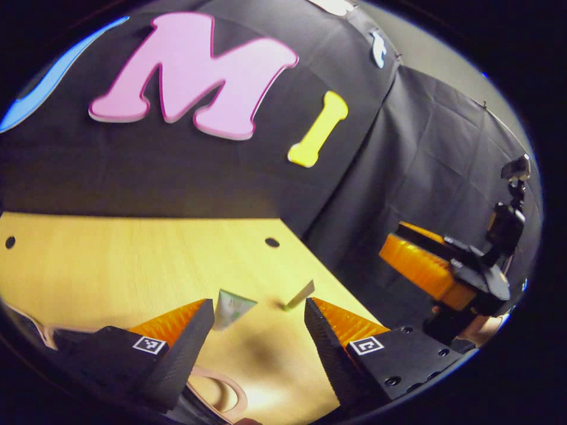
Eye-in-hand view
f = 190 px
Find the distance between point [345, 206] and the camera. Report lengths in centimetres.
62.4 cm.
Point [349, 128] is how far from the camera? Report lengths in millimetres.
477 mm.
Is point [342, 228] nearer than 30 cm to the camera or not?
No.
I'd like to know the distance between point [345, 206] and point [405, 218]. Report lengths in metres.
0.268 m.
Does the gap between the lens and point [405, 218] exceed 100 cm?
No.
